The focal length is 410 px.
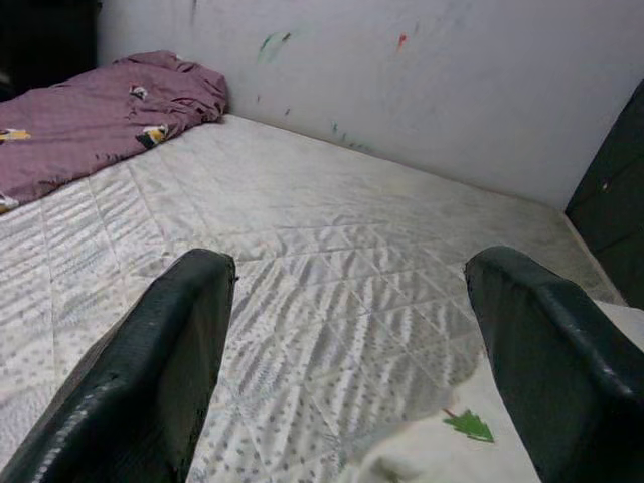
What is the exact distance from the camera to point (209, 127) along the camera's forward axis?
1.35 m

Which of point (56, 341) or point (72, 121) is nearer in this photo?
point (56, 341)

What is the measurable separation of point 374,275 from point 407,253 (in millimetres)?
139

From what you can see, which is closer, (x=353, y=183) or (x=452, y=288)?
(x=452, y=288)

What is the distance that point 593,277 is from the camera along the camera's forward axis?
1.02 meters

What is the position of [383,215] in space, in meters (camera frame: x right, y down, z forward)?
(0.161, -0.061, 1.071)

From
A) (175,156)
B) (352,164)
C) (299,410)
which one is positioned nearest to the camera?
(299,410)

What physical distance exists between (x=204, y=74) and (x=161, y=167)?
57.5 centimetres

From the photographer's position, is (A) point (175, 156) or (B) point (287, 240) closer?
(B) point (287, 240)

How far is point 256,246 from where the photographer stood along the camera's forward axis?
832 mm

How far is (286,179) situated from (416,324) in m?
0.58

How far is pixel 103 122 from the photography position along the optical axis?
113.1 centimetres

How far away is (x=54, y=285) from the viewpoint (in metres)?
0.63

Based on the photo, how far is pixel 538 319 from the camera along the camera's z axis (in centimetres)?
7.2

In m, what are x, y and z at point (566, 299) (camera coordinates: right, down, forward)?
(0.042, 0.010, 0.071)

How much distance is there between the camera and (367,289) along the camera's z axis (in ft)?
2.59

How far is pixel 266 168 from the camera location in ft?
3.82

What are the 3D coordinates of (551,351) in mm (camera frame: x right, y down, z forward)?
(38, 19, 68)

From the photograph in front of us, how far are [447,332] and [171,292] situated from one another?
72.1cm

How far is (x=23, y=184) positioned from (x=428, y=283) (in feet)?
2.73

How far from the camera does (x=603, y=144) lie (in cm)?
125.7

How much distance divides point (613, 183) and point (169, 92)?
1.37 metres

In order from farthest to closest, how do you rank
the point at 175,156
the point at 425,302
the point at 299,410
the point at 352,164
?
the point at 352,164 → the point at 175,156 → the point at 425,302 → the point at 299,410
